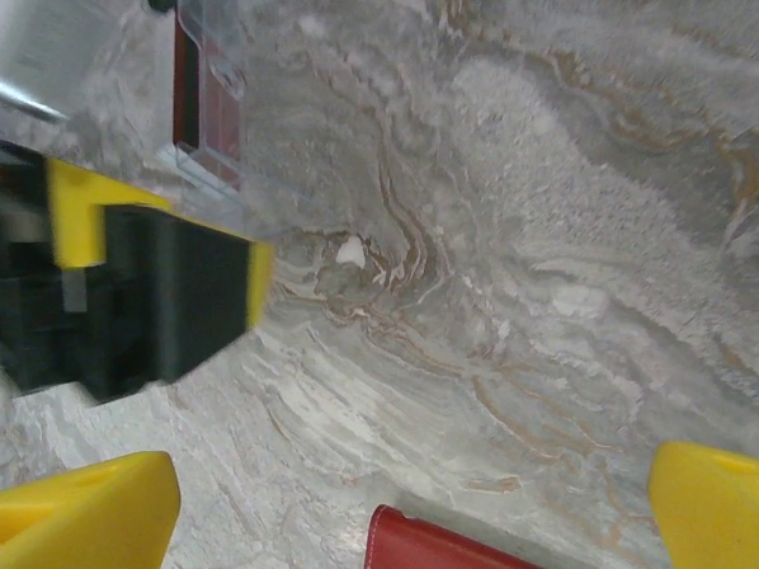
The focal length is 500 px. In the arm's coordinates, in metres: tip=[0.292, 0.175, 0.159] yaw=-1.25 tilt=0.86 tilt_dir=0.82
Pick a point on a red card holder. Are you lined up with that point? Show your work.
Red card holder: pixel (410, 551)
Spot straight below the gripper: (575, 445)
Gap right in the picture ~ -0.074 m
Gap up in the picture ~ -0.046 m
Picture right, in the arm's axes = (cos(yaw), sin(yaw)) = (cos(-1.25), sin(-1.25)) = (0.315, -0.949)
Picture up, in the arm's axes = (-sin(yaw), cos(yaw)) = (0.949, 0.315)
Move = gap right * picture right + gap up * picture up = -0.074 * (0.315, -0.949) + (-0.046) * (0.949, 0.315) = (-0.067, 0.056) m
Target = tip + move = (0.292, 0.175) + (-0.067, 0.056) = (0.225, 0.231) m
Length of the move = sqrt((-0.067)**2 + 0.056**2) = 0.087 m
Lined up (within 0.02 m)? 0.087 >= 0.02, so no
